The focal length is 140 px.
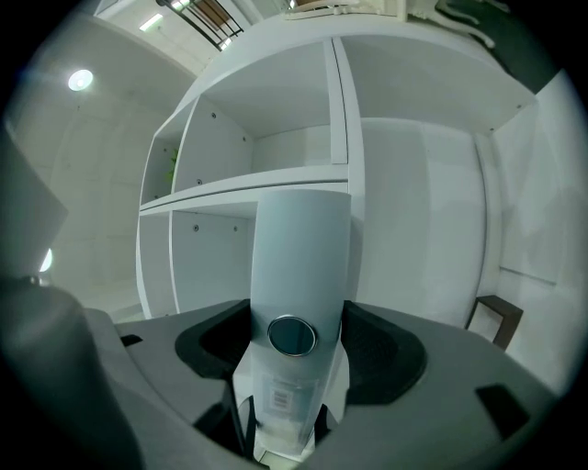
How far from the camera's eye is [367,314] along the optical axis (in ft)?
0.21

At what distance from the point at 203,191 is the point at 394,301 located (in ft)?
1.55

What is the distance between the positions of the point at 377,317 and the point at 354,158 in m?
0.12

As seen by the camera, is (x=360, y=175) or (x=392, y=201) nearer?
(x=360, y=175)

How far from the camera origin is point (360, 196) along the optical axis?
4.18 inches

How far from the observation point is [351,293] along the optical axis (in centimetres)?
10.4

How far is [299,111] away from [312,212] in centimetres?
37.7

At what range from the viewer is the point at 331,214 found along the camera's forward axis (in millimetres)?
73

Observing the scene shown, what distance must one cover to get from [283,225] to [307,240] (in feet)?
0.05

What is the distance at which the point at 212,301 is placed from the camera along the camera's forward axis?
0.31m

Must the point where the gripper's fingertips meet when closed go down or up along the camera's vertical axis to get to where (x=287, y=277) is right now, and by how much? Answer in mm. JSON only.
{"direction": "up", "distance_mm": 30}

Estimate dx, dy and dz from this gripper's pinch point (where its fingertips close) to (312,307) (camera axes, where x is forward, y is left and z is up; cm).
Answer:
(-3.6, -1.7, 1.3)

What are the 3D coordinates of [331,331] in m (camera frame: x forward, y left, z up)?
(0.074, -0.022, -0.060)

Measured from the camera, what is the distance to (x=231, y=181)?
0.15 m

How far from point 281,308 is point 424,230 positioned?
384mm

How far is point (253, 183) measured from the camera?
0.470 ft

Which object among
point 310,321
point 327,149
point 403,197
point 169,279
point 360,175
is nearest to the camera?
point 310,321

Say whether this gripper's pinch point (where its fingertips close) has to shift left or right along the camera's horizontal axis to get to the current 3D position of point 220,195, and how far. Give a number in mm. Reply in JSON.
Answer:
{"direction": "left", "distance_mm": 88}

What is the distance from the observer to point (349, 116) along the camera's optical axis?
10.3 centimetres

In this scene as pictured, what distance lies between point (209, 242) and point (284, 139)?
0.36 m

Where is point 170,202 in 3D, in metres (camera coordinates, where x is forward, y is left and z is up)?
(0.216, 0.245, 0.065)

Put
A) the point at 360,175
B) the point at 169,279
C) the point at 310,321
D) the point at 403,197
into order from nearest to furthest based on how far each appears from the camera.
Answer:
the point at 310,321 < the point at 360,175 < the point at 403,197 < the point at 169,279

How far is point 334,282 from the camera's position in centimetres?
7.5

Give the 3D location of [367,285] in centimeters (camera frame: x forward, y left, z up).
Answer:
(32.4, -18.7, -13.1)

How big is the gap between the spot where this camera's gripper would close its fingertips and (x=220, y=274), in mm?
299

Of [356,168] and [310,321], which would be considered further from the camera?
[356,168]

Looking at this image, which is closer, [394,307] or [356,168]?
[356,168]
